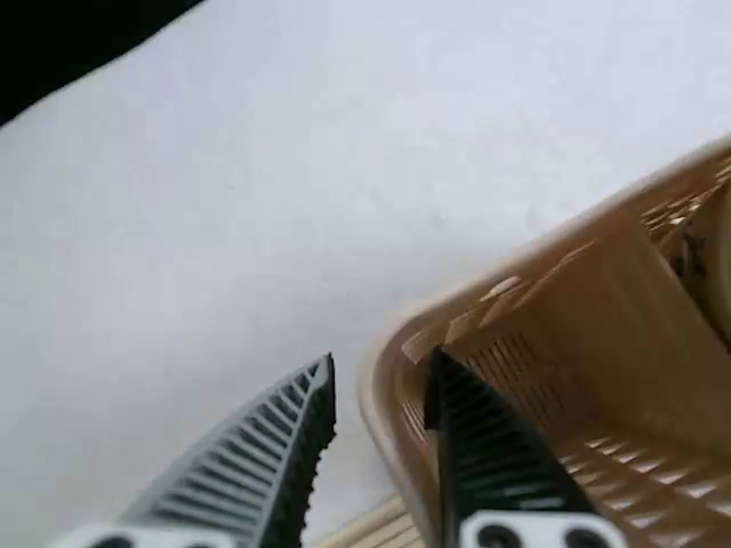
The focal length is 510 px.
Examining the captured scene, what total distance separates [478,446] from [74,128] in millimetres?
313

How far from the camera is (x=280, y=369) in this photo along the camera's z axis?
0.861 feet

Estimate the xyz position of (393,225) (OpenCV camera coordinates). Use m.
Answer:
(0.015, -0.026, 0.271)

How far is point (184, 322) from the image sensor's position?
0.27 meters

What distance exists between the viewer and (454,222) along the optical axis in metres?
0.27

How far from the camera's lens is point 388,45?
296 mm

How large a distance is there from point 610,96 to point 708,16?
73 mm

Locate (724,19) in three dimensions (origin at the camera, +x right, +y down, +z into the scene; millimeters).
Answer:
(193, -137, 275)

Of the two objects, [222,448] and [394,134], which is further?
[394,134]

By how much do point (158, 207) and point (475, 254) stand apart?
17.7 centimetres

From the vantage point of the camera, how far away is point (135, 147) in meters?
0.30

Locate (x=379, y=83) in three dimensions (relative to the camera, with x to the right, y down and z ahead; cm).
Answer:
(0.8, -10.8, 29.1)

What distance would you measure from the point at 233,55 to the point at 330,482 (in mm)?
246

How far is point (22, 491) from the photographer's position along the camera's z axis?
0.27 meters

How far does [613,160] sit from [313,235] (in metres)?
0.16

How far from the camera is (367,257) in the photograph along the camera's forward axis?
26.9 centimetres

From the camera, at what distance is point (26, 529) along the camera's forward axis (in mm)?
260

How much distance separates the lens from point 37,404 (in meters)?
0.28

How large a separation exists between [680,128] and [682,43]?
50 mm

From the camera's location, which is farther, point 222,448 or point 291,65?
point 291,65
